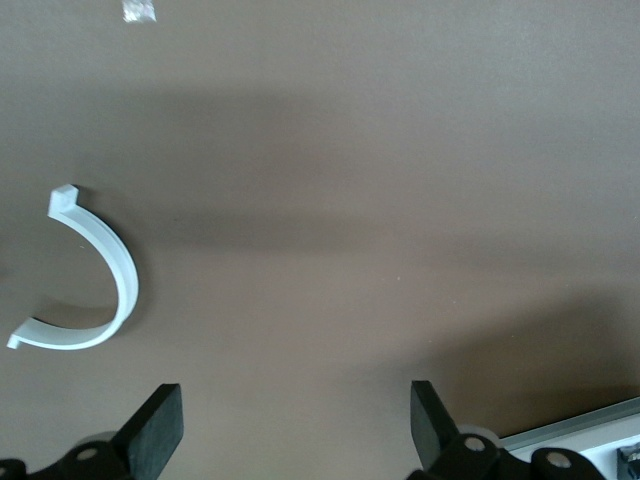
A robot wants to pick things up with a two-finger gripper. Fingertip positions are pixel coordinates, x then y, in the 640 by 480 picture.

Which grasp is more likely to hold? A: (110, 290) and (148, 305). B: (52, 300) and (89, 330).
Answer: A

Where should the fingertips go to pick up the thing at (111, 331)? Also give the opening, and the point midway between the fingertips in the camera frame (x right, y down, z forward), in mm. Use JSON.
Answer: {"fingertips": [[114, 297], [143, 310]], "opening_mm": 31, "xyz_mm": [-197, 61, 390]}

